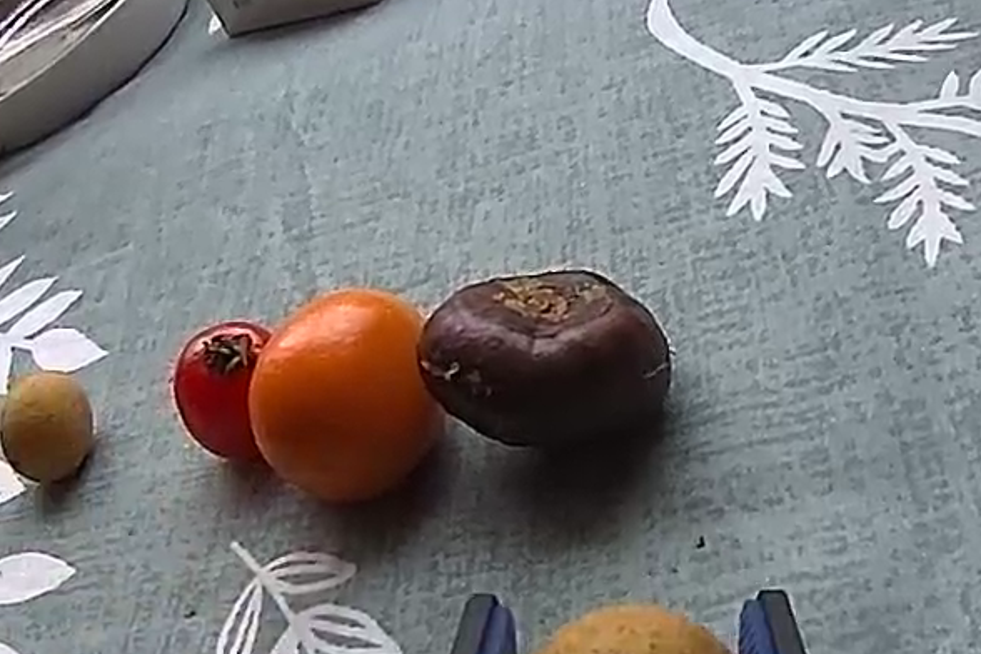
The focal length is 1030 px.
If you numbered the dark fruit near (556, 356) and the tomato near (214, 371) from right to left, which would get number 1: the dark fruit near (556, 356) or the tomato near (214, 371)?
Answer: the dark fruit
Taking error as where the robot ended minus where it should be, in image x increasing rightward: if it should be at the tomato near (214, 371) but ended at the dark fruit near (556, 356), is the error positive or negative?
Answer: positive
